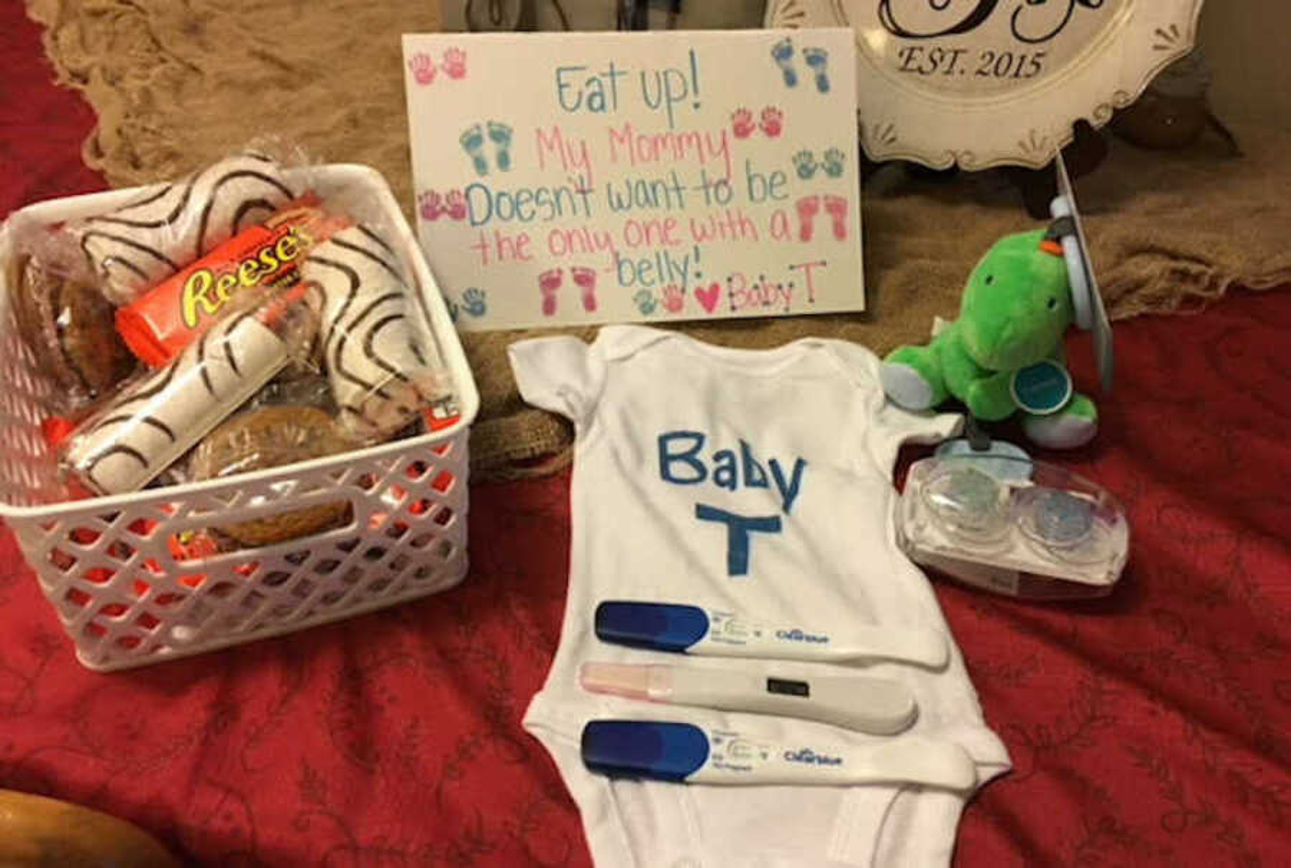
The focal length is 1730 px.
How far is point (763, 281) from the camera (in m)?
0.85
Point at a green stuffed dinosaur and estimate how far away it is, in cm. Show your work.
Pixel: (1001, 346)
Edge pixels: (970, 412), (1056, 246)
Span in the image = √((1056 − 970)² + (412 − 246)²) = 187 px
True span ≈ 8.2 cm
Distance = focal length × true span ÷ span in the image = 1730 × 8.2 ÷ 187 = 75.9 cm
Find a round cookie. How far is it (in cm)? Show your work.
Pixel: (273, 452)
Edge pixels: (243, 413), (313, 532)
Span in the image = √((313 − 243)² + (532 − 413)²) = 138 px
True span ≈ 5.3 cm
Distance = focal length × true span ÷ span in the image = 1730 × 5.3 ÷ 138 = 66.4 cm
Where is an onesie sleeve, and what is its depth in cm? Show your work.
Pixel: (888, 413)
Edge pixels: (831, 342), (915, 442)
Span in the image = √((915 − 831)² + (442 − 342)²) = 131 px
True span ≈ 5.9 cm
Distance = focal length × true span ÷ span in the image = 1730 × 5.9 ÷ 131 = 77.9 cm
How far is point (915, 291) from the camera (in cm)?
87.0
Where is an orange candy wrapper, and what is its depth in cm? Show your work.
Pixel: (225, 280)
Edge pixels: (125, 343), (334, 214)
Span in the image = √((334 − 125)² + (343 − 214)²) = 246 px
True span ≈ 10.2 cm
Distance = focal length × true span ÷ span in the image = 1730 × 10.2 ÷ 246 = 71.7 cm
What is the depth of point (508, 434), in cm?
76.7
